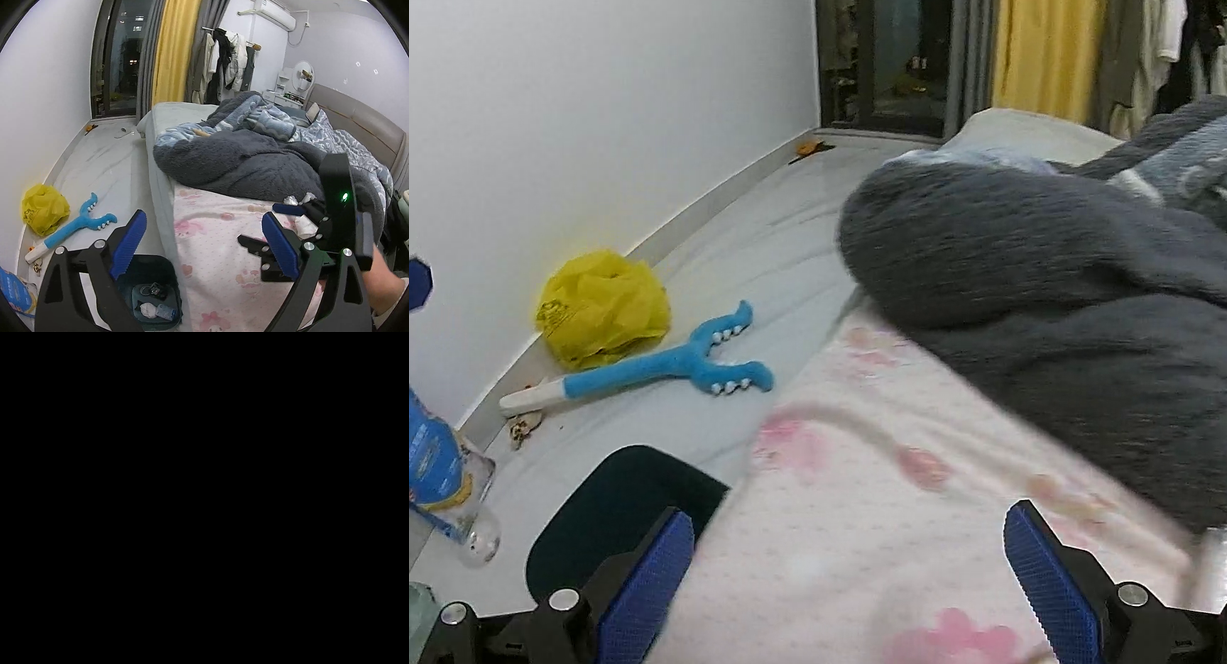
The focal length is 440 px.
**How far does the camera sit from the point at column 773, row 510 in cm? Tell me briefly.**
Close to 21.1 cm.

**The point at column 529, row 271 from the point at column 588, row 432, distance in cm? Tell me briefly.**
The distance is about 43.3 cm.

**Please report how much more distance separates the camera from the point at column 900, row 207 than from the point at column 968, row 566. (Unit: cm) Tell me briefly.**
9.4 cm behind.

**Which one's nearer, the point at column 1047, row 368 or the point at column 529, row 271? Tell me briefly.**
The closer one is the point at column 1047, row 368.

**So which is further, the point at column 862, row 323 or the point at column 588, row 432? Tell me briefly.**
The point at column 588, row 432, it's more distant.

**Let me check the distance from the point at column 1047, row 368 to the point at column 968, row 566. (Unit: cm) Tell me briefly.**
Somewhere around 11.6 cm.

